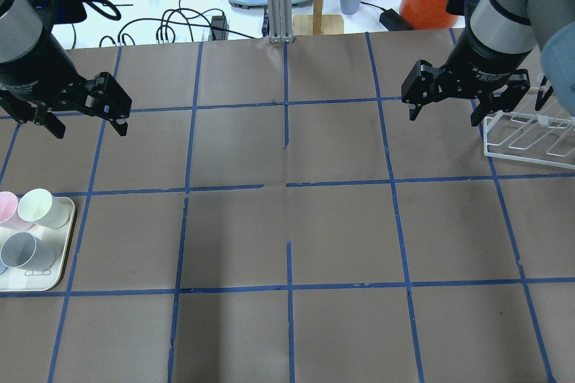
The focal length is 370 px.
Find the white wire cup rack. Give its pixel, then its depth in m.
(566, 142), 0.887 m
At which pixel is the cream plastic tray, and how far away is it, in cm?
(9, 280), 82.9 cm
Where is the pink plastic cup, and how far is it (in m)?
(1, 209), 0.851 m
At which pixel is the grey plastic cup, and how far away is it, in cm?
(22, 250), 81.1 cm
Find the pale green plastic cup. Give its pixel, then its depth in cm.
(38, 206), 84.8 cm
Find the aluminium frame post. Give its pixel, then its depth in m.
(280, 11), 0.970 m
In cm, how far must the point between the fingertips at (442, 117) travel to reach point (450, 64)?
12.4
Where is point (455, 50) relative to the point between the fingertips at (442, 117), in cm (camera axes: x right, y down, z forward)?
-4.0, -5.4, -12.5
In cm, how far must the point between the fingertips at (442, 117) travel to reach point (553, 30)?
29.2
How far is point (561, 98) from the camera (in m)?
0.279
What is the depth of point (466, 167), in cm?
87.6
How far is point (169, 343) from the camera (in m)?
0.752
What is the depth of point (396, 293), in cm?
77.0
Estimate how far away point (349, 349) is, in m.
0.730
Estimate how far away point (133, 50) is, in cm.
109.2
